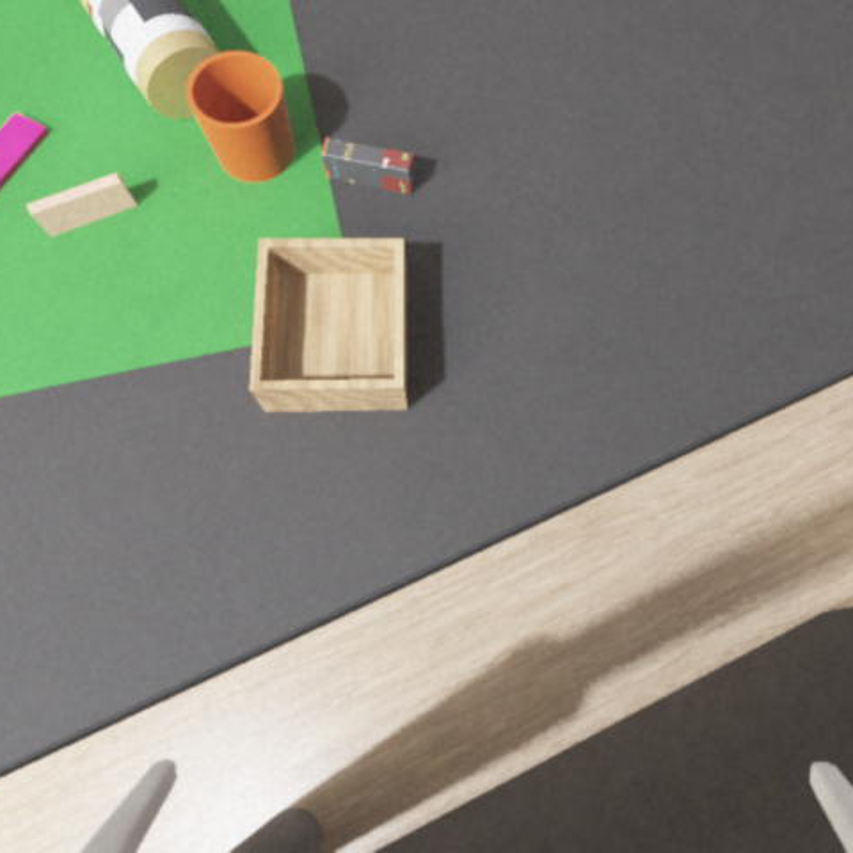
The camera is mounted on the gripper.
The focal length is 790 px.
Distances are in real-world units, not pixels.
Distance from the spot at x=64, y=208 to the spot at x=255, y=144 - 11.6 centimetres
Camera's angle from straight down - 18 deg
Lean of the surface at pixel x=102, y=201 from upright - 0 deg
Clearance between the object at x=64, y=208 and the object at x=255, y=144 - 5.5 centimetres
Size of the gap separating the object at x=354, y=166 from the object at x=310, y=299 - 5.3 centimetres
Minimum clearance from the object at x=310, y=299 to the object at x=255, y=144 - 6.1 centimetres
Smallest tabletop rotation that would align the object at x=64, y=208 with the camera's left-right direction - 25 deg
